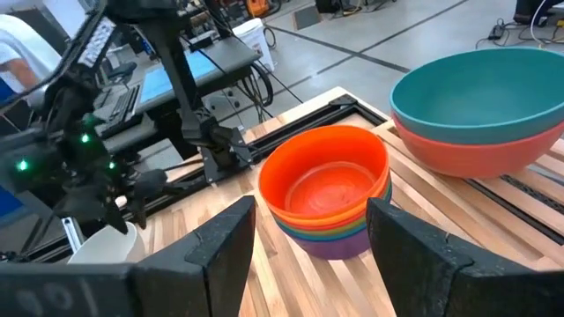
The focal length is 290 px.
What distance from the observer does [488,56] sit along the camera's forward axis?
0.312 m

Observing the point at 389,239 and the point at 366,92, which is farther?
the point at 366,92

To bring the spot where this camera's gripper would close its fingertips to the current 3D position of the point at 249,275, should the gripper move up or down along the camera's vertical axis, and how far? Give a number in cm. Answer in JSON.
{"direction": "down", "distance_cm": 10.0}

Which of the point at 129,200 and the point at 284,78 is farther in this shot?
the point at 284,78

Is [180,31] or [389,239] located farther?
[180,31]

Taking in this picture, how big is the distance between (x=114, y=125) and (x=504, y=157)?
4.073ft

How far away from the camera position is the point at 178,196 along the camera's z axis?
74.6cm

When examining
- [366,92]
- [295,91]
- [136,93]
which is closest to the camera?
[136,93]

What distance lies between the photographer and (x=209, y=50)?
1.338 m

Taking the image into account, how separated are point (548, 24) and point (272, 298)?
3111mm

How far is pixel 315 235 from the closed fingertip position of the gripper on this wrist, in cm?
13.7

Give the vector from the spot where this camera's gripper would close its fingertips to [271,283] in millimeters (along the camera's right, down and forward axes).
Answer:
(-26, 102, 171)

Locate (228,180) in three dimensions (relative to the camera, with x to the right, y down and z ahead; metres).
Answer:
(-0.153, 0.049, 0.745)

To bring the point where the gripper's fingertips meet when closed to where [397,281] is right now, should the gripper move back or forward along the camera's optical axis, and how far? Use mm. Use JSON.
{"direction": "back", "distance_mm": 27}

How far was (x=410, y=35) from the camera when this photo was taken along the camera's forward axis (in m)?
3.115

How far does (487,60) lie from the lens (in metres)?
0.315

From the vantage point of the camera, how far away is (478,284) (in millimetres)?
53

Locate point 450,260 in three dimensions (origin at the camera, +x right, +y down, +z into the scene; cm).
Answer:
(3.5, 2.1, 6.2)

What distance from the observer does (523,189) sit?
0.268 meters

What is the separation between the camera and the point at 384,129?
1.369 ft

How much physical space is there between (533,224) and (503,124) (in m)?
0.096

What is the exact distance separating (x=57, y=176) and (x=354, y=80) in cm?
259.4

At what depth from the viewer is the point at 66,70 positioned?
0.410 metres

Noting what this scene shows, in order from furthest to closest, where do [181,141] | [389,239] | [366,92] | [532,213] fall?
[366,92]
[181,141]
[532,213]
[389,239]

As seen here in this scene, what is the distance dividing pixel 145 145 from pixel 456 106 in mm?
1006

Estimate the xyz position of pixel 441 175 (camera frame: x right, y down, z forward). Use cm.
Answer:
(16.8, 1.6, 31.4)

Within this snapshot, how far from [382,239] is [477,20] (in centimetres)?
361.0
